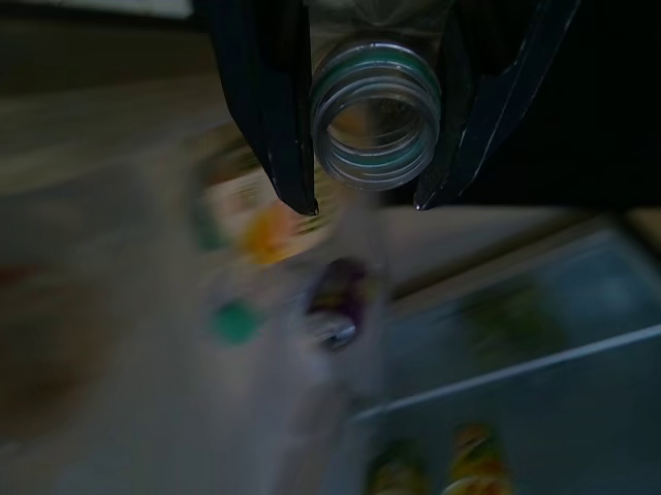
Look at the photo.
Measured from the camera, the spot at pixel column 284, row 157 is 3.3in away.
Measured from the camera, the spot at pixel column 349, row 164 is 3.8in away.
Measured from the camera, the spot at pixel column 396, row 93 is 3.0in away.
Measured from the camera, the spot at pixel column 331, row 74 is 3.2in away.
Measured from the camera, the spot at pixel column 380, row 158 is 3.6in away.
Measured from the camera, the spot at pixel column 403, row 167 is 3.6in away.
